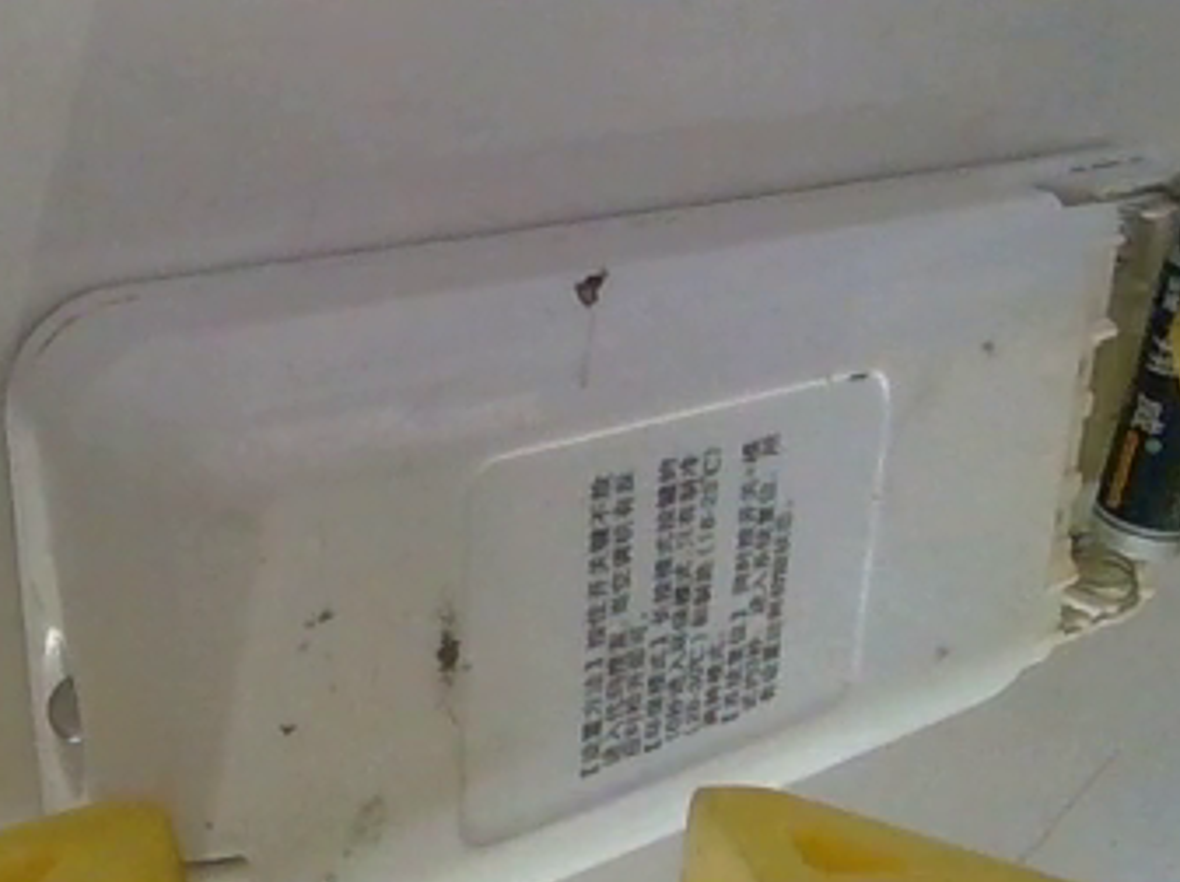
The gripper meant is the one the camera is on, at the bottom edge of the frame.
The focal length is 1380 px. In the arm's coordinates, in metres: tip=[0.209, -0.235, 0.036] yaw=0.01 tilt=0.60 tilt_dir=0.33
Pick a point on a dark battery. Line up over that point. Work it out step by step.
Dark battery: at (1157, 400)
Spot straight below the gripper: (395, 832)
Offset right in the image ~ 0.084 m
Offset up in the image ~ 0.017 m
Image right, in the arm's axes = (cos(yaw), sin(yaw)) = (cos(0.01), sin(0.01)) = (1.000, 0.010)
Image up, in the arm's axes = (-sin(yaw), cos(yaw)) = (-0.010, 1.000)
Move = offset right * image right + offset up * image up = 0.084 * (1.000, 0.010) + 0.017 * (-0.010, 1.000) = (0.084, 0.018) m
Target = tip + move = (0.209, -0.235) + (0.084, 0.018) = (0.293, -0.217) m
Distance to move = sqrt(0.084**2 + 0.018**2) = 0.086 m
Lined up already (within 0.02 m)? 0.086 >= 0.02, so no
